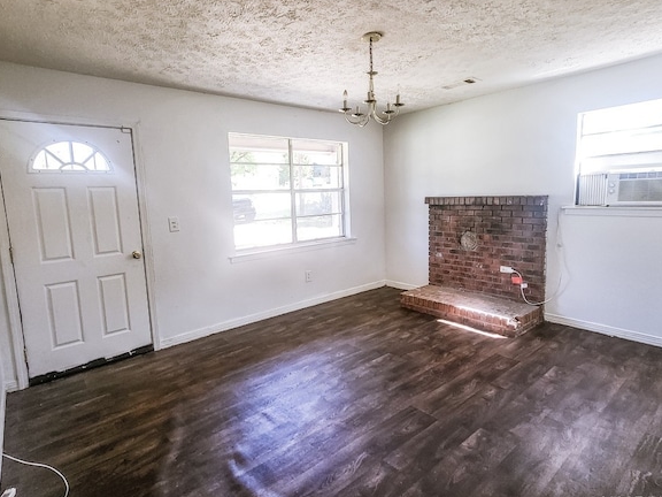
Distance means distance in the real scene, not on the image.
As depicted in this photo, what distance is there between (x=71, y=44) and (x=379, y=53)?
6.94 feet

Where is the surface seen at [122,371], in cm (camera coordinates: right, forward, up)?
(-177, 291, -103)

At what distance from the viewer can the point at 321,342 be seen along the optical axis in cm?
340

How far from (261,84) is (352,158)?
5.99ft

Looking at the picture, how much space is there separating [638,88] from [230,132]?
3703 mm

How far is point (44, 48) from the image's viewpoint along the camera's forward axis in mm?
2249

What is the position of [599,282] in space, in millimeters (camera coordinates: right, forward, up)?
(2537, 3445, -320)

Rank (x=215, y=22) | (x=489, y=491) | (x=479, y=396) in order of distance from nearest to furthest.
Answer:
(x=489, y=491) < (x=215, y=22) < (x=479, y=396)

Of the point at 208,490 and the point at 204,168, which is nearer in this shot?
the point at 208,490

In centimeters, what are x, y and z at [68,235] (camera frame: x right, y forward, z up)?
(-213, 276, 11)

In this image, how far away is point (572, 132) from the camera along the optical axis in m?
3.44

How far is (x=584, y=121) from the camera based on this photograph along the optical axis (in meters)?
3.42

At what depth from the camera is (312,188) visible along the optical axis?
14.8ft

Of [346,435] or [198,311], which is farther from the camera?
[198,311]

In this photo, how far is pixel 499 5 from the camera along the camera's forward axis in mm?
2026

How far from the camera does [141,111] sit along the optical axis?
9.99ft

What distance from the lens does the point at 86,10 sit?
6.03ft

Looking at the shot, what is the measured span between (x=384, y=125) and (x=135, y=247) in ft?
12.1

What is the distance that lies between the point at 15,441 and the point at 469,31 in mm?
3857

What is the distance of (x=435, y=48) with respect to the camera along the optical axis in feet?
8.55

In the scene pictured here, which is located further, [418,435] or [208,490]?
[418,435]

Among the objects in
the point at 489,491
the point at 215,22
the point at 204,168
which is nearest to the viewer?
the point at 489,491

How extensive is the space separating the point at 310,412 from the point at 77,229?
2.35m
